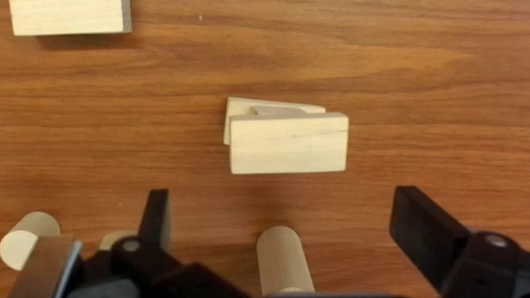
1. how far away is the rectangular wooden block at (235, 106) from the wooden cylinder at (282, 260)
99 millimeters or so.
